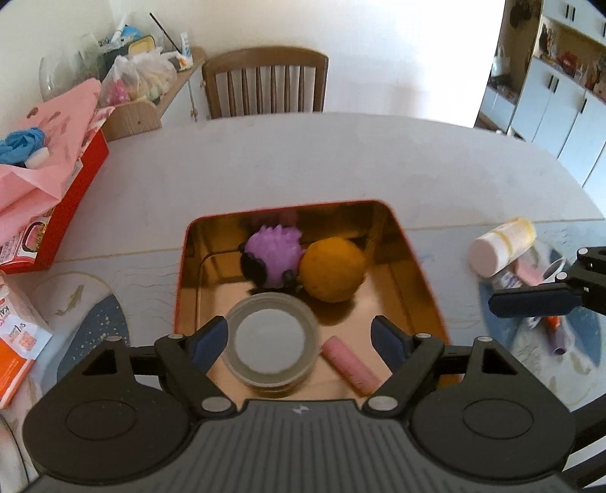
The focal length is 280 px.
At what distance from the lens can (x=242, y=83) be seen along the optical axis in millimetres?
903

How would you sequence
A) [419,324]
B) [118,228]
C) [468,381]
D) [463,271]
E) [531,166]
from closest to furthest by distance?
1. [468,381]
2. [419,324]
3. [463,271]
4. [118,228]
5. [531,166]

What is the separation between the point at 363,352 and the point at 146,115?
1.809 ft

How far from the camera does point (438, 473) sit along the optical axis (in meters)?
0.03

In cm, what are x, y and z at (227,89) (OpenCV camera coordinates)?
(-26.9, -60.3, 90.2)

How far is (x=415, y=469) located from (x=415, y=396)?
2.9 cm

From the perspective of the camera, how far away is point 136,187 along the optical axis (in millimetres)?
360

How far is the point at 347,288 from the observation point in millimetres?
217

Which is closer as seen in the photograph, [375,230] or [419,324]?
[419,324]

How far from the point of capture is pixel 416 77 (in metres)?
0.98

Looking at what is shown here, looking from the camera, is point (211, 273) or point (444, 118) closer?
point (211, 273)

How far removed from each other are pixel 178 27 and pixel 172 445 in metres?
1.17

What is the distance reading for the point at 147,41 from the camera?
58.4 cm

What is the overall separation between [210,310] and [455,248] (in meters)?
0.27

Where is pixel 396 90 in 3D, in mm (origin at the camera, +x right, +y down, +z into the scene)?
(419, -704, 1032)

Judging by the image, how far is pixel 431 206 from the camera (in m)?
0.34

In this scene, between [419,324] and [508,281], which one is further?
[508,281]

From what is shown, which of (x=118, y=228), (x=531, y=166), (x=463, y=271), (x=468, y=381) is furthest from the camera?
(x=531, y=166)

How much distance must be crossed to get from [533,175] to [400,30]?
2.711 ft

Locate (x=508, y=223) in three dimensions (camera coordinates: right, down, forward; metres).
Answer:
(0.245, -0.034, 0.267)

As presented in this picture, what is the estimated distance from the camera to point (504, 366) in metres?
0.07

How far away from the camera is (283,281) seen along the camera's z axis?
227 millimetres

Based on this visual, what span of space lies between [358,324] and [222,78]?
990 millimetres
